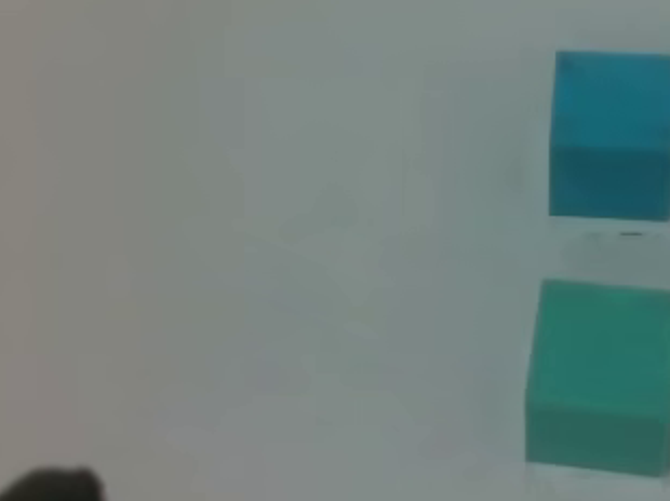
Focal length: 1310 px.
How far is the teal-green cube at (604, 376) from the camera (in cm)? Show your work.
True size ≈ 5.2 cm
Edge pixels: (596, 466), (613, 285)
Apparent size = sqrt((613 - 596)^2 + (466 - 285)^2) = 182 px
Depth = focal length * true size / apparent size = 1310 * 5.2 / 182 = 37.4 cm
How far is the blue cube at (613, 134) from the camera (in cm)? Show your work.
True size ≈ 5.4 cm
Edge pixels: (613, 55), (613, 217)
Apparent size = 217 - 55 = 162 px
Depth = focal length * true size / apparent size = 1310 * 5.4 / 162 = 43.7 cm
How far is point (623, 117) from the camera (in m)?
0.419
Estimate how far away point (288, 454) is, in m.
0.388
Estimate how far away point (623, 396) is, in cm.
36.4
